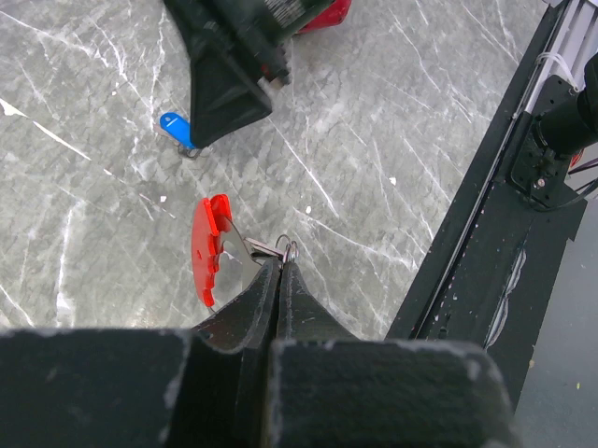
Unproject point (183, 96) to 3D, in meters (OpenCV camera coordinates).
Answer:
(-0.119, -0.135, 0.379)

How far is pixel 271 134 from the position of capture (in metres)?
0.391

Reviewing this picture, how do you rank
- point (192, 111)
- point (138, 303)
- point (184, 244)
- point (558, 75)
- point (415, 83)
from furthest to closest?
point (558, 75) > point (415, 83) > point (184, 244) > point (138, 303) > point (192, 111)

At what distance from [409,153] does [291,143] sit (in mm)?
141

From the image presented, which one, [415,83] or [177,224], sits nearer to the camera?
[177,224]

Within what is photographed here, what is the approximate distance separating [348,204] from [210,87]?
0.614ft

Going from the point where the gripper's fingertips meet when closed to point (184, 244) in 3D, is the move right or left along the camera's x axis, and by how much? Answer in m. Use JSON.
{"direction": "left", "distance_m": 0.099}

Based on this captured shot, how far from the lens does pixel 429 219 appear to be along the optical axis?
0.409 m

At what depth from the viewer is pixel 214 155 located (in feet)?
1.215

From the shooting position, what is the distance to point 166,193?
34.9 centimetres

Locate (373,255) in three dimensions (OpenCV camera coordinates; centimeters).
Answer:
(7.9, 3.0, 38.2)

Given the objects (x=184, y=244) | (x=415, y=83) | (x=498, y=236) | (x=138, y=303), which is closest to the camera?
(x=138, y=303)

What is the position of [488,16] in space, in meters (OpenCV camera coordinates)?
(0.275, -0.303, 0.522)

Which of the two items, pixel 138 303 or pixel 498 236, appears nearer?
pixel 138 303

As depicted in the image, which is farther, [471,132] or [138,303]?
[471,132]

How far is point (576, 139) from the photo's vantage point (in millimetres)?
430

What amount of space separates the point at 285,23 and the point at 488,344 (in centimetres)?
36.0

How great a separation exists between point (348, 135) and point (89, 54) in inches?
11.14

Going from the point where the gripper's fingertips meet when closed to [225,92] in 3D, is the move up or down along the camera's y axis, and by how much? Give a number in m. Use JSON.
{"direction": "up", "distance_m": 0.117}

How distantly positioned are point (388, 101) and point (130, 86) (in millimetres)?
288

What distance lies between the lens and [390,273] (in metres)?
0.381

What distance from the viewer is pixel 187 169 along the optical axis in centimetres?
36.0

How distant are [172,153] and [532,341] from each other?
1.404ft

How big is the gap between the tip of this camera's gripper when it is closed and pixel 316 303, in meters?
0.051

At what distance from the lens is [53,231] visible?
31.7 centimetres

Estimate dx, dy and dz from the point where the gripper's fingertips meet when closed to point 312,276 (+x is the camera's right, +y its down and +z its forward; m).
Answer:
(0.020, 0.032, 0.211)

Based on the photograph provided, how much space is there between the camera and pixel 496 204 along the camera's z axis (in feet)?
1.422
